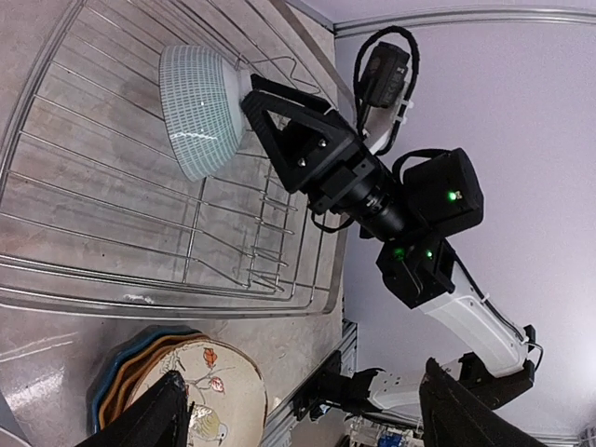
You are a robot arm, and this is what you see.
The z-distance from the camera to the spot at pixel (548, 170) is 53.2 centimetres.
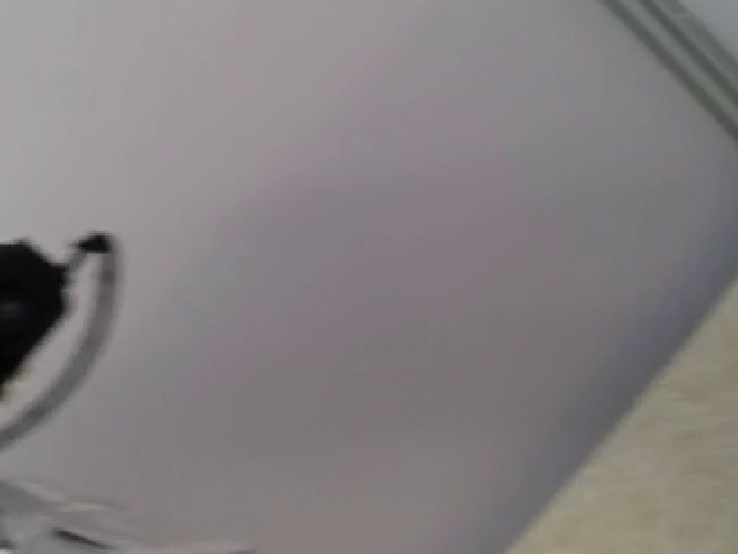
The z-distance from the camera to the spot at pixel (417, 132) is 69.7 centimetres.
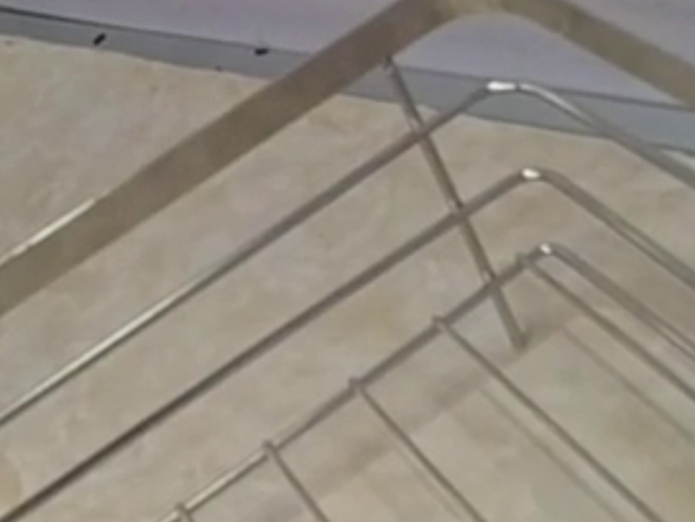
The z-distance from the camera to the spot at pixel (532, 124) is 46.0 centimetres.
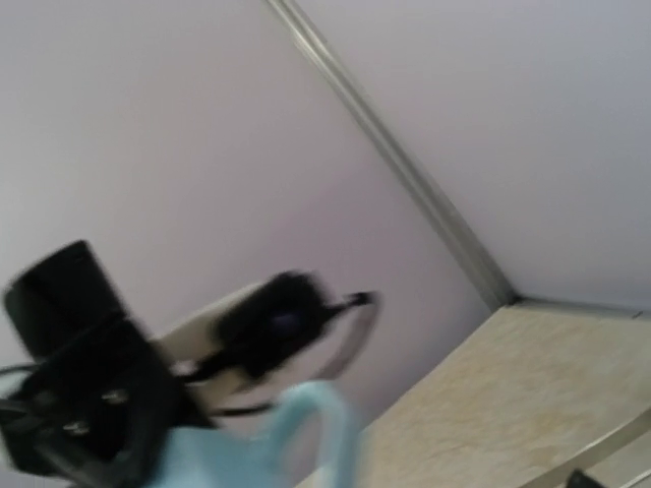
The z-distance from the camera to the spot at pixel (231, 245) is 77.3 centimetres.
